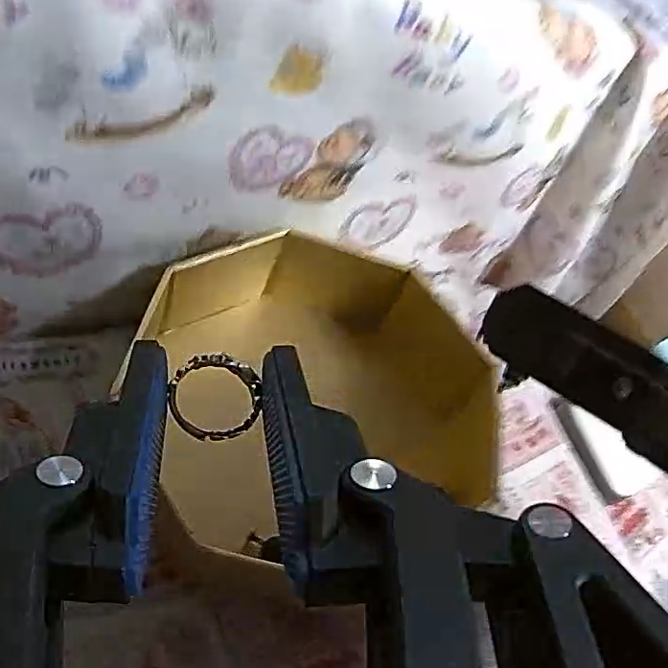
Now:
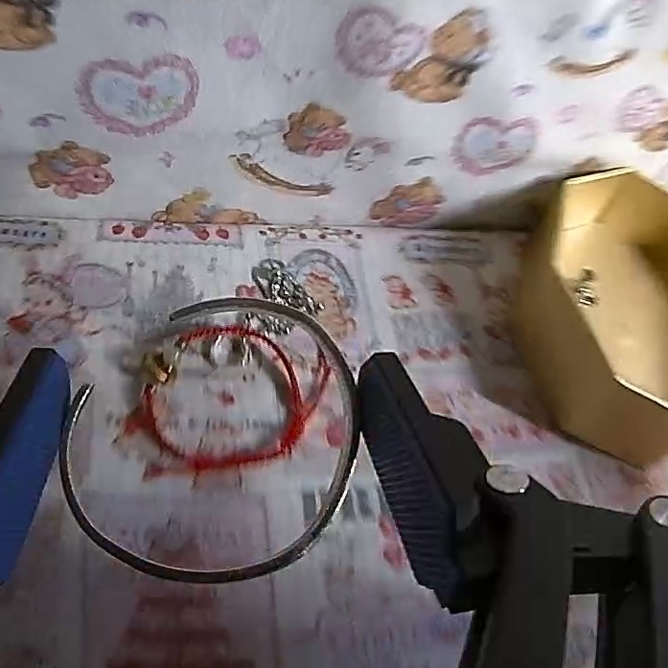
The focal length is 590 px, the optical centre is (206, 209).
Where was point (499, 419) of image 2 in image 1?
hidden
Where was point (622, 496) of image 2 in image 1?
hidden
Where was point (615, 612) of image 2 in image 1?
on the gripper
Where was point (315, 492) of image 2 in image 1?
out of view
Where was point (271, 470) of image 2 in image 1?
out of view
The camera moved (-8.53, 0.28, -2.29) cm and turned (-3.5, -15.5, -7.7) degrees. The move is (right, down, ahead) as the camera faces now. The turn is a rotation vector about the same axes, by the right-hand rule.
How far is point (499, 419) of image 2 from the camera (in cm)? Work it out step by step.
In image 1: hidden, so can't triangulate
Estimated depth ≈ 20.9 cm
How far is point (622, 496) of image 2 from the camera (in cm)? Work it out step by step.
In image 1: hidden, so can't triangulate
Estimated depth ≈ 18.4 cm
